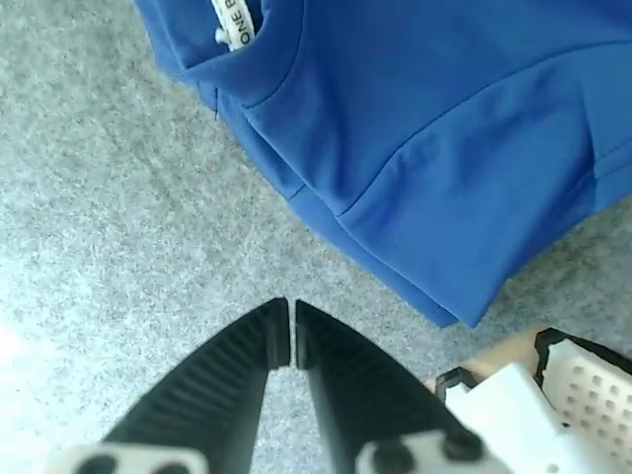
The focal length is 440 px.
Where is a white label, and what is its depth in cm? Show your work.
Pixel: (231, 19)
Edge pixels: (221, 25), (252, 22)
Apparent size = sqrt((252 - 221)**2 + (25 - 22)**2) = 31 px
True size ~ 1.0 cm
Depth = focal length * true size / apparent size = 440 * 1.0 / 31 = 14.2 cm
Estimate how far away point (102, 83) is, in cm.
19.0
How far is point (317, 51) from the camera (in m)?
0.171
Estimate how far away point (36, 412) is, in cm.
25.8
